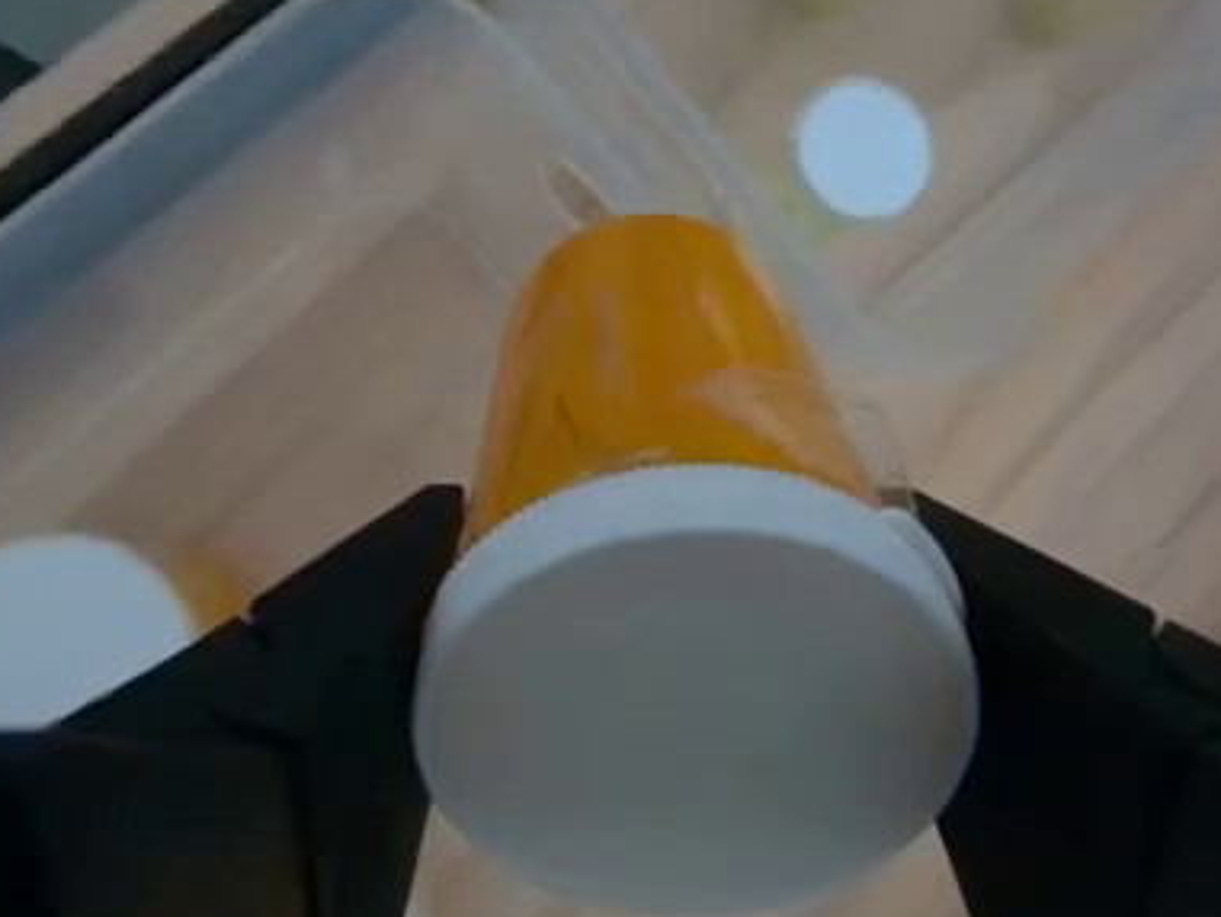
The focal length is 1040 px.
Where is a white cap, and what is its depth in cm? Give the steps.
Position in the image: (697, 697)
Endpoints: (418, 690), (975, 690)
Apparent size = 975 − 418 = 557 px
Real size ≈ 4.0 cm
Distance from the camera = focal length × real size ÷ apparent size = 1040 × 4.0 ÷ 557 = 7.5 cm
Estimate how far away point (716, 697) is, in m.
0.074
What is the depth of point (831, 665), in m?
0.073
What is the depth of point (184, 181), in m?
0.228
